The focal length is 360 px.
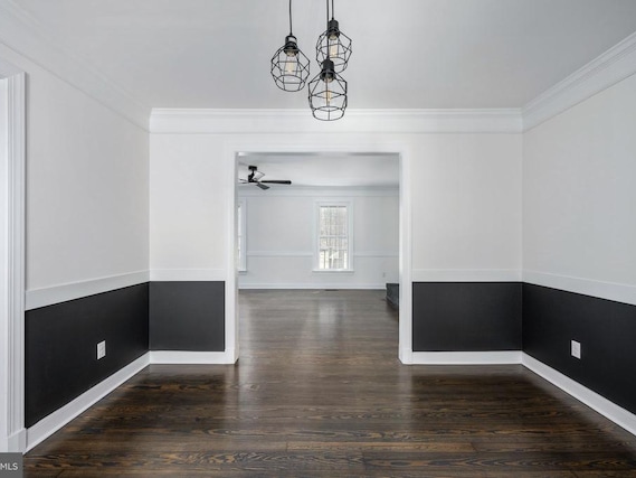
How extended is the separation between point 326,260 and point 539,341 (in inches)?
226

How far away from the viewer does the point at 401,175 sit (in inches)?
141

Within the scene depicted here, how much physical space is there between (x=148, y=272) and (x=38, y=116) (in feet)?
5.57

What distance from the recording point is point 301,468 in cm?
190

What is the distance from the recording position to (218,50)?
2322 mm

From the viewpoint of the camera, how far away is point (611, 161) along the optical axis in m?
2.54

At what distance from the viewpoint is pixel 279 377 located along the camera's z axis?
10.2ft

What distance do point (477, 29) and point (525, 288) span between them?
2.42 meters

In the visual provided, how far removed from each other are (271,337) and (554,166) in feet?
11.1

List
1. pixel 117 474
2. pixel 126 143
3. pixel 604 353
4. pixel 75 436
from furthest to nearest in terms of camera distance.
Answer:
pixel 126 143
pixel 604 353
pixel 75 436
pixel 117 474

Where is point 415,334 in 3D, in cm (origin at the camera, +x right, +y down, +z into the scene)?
(94, 92, 354)

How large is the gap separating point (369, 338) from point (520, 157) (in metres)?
2.53

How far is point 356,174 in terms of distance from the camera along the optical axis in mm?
6900

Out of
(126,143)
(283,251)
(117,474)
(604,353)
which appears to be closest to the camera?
(117,474)

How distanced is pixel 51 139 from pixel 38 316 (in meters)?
1.09

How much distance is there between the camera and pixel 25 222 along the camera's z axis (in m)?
1.98

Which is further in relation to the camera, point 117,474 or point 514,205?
point 514,205

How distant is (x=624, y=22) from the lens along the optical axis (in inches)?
84.2

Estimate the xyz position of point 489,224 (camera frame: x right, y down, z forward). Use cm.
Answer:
(165, -14, 357)

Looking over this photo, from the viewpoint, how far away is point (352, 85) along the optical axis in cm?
290

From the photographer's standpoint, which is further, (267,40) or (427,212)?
(427,212)

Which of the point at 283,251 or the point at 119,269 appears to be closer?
the point at 119,269

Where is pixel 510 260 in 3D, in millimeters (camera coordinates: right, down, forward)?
(1862, 206, 3593)
